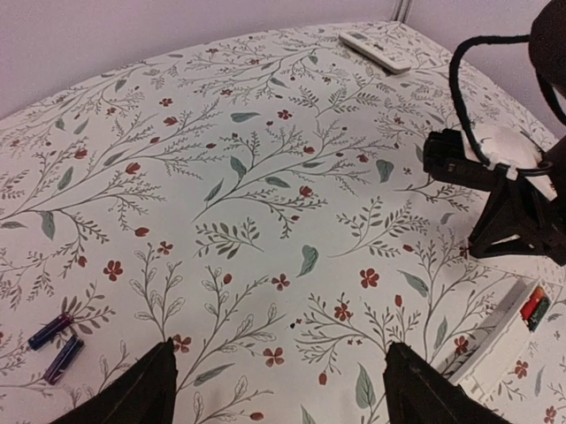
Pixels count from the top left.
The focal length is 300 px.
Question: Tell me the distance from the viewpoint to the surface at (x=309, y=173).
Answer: 27.7 cm.

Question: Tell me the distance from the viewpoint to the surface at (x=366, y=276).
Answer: 22.2 cm.

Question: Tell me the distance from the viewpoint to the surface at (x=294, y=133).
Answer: 30.8 cm.

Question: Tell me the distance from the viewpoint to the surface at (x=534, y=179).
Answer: 14.5 cm.

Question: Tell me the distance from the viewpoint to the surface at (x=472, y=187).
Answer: 17.4 cm.

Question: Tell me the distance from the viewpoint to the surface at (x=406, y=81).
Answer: 41.1 cm.

